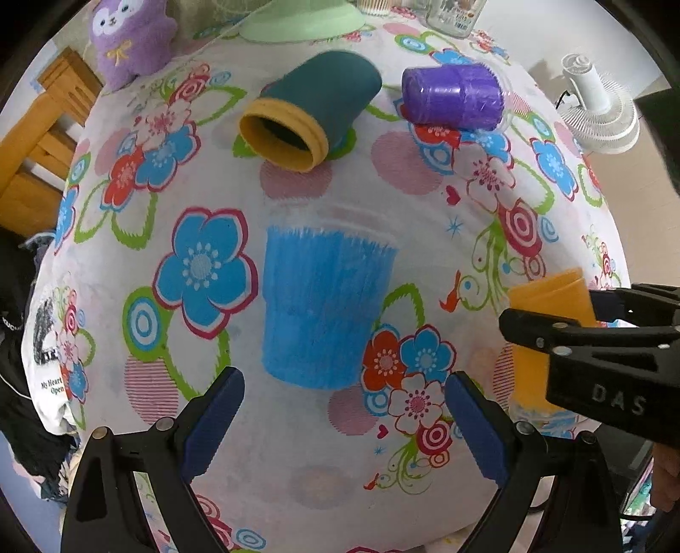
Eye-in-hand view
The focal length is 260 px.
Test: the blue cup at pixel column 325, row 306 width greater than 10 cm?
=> No
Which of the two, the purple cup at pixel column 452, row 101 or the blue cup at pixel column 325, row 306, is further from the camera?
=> purple cup
